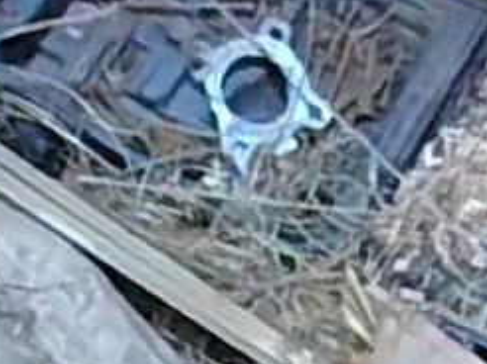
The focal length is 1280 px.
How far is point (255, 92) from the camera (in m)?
0.90
